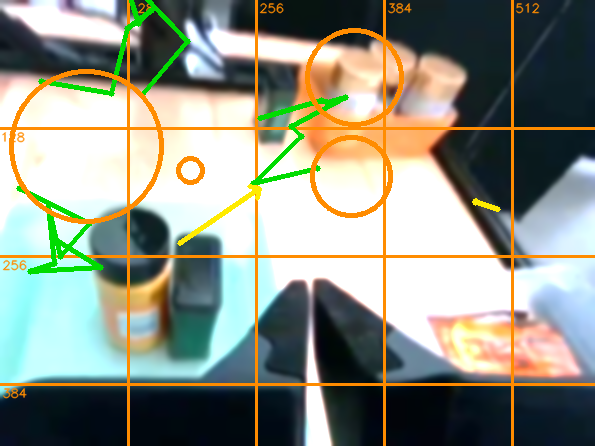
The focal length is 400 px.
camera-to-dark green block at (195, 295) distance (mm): 239
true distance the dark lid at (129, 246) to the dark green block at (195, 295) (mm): 49
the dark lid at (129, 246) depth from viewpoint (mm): 219
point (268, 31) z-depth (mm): 1267
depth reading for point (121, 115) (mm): 461
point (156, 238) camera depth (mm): 227
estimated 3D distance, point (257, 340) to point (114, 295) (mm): 192
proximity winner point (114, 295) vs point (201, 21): point (114, 295)
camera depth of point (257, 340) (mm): 69
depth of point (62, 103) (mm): 449
